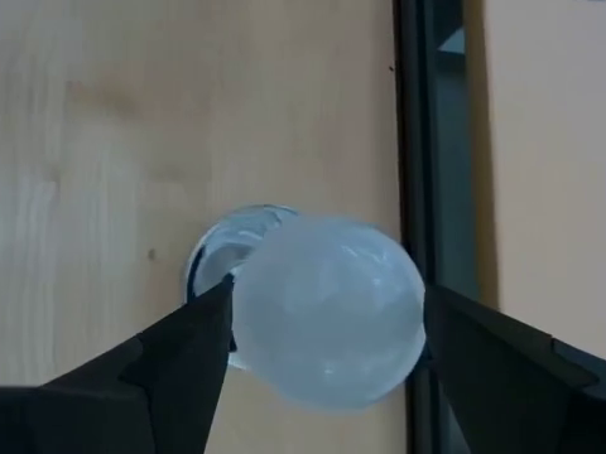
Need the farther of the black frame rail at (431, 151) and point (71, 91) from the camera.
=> The black frame rail at (431, 151).
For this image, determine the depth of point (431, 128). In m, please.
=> 0.267 m.
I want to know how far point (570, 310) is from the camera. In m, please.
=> 0.291 m.
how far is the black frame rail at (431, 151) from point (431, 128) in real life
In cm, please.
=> 1.6 cm.
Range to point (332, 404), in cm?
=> 11.4 cm.
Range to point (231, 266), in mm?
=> 235 mm.
